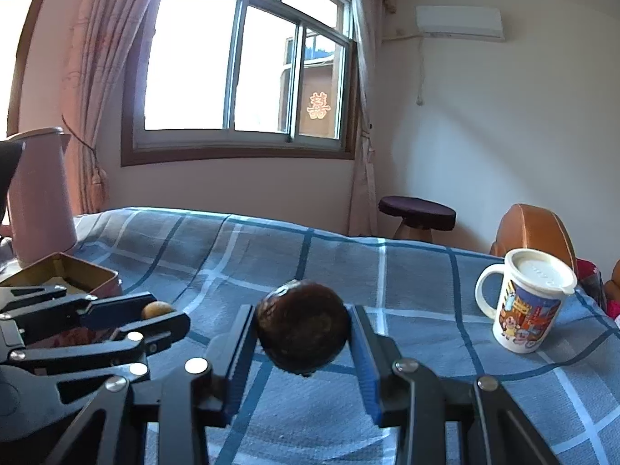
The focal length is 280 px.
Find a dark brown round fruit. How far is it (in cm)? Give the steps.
Position in the image: (304, 321)
Endpoints: (264, 350), (341, 300)
Span in the image = sqrt((341 - 264)**2 + (350 - 300)**2) = 92 px
True span ~ 3.8 cm
Distance from the camera = focal length * true span / span in the image = 280 * 3.8 / 92 = 11.6 cm
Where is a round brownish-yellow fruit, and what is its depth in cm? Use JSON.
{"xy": [154, 309], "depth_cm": 15.3}
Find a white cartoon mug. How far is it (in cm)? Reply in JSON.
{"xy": [536, 280], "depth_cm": 20.6}
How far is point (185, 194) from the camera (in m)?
1.299
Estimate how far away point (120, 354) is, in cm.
9.7
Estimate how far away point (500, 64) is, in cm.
150.9
